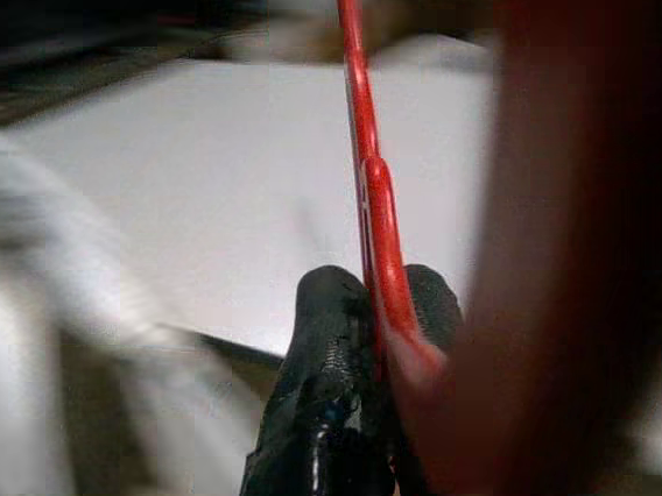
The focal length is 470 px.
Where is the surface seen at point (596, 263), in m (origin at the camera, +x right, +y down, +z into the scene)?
(0.026, 0.002, 0.045)

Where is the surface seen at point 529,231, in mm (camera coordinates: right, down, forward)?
(21, -2, 49)

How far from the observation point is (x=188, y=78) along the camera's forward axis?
2.797ft

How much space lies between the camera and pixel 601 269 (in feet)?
0.15

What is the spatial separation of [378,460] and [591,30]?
0.06 metres

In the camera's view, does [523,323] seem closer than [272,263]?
Yes

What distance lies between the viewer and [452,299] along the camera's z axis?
73 mm

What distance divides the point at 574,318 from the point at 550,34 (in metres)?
0.03

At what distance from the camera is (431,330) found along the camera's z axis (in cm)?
6.6

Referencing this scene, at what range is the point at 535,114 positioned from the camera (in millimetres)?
48

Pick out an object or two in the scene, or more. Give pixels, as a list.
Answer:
- red hanger (365, 170)

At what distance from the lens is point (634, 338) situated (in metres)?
0.05

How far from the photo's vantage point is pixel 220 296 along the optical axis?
301 millimetres

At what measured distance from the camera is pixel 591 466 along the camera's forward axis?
0.156 feet

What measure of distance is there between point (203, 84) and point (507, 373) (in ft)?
2.83

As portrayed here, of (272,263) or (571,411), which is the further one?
(272,263)

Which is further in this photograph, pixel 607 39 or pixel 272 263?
pixel 272 263
